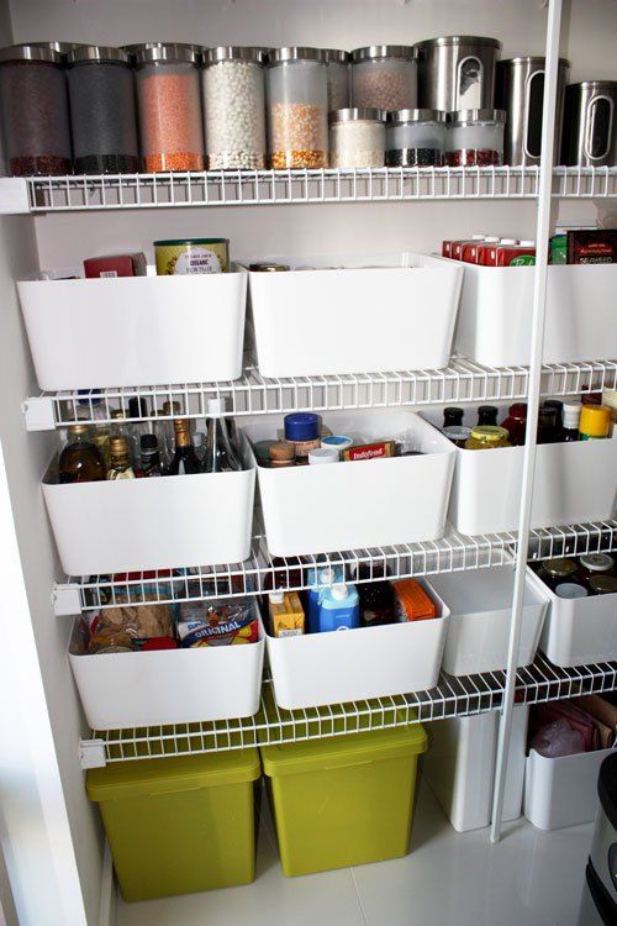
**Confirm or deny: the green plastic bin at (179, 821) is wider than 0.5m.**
nope

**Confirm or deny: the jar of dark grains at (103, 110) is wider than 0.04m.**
yep

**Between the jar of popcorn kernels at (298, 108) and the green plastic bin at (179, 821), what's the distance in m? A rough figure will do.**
1.1

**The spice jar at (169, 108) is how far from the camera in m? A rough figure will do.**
1.5

